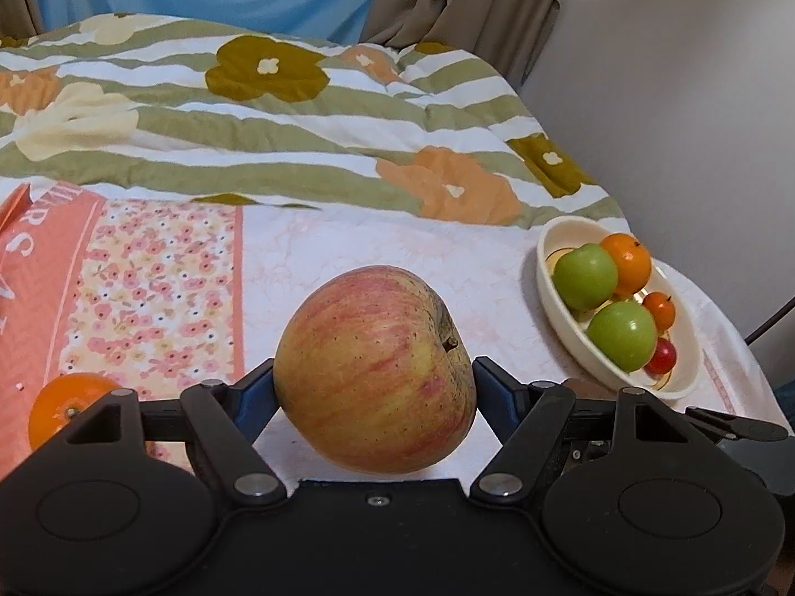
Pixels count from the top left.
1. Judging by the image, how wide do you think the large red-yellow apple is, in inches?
~2.4 inches
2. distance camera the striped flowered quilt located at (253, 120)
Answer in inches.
~26.6 inches
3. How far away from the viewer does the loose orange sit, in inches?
~4.9 inches
